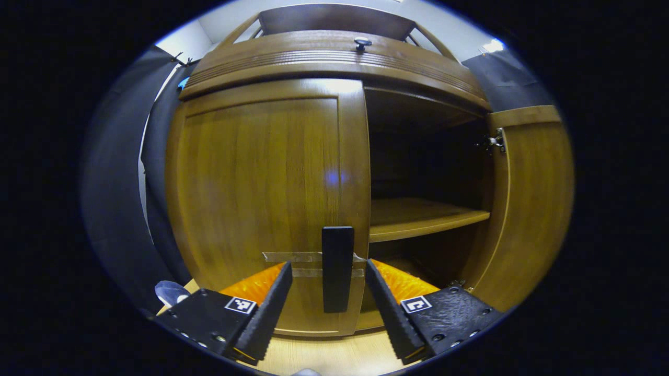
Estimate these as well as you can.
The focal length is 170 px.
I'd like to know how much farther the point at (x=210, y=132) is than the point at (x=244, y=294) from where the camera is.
7.1 cm.

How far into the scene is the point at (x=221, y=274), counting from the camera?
16.9 cm.

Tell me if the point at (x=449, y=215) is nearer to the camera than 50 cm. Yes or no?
Yes.

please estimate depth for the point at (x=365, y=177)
17.1 cm.

